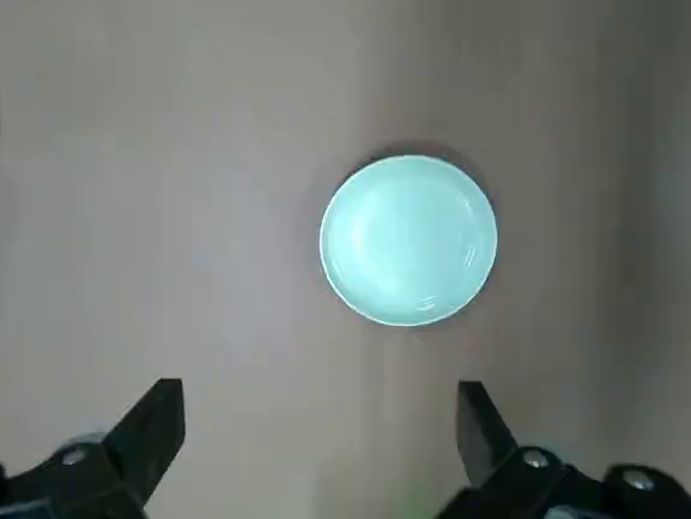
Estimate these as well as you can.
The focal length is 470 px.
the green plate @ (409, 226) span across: 7.8 in
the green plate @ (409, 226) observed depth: 21.3 in
